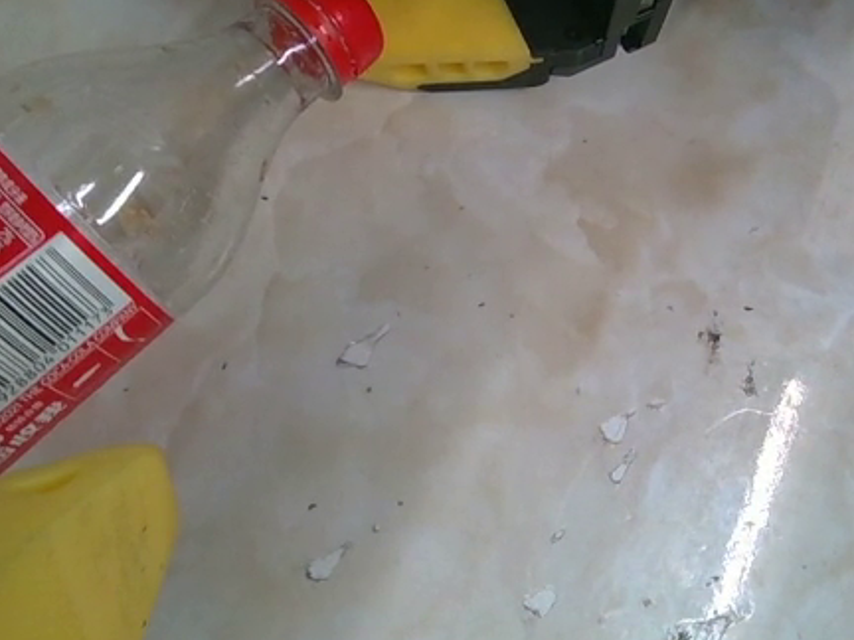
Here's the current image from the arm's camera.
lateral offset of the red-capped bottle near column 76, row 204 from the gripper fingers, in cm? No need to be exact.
Left 8 cm
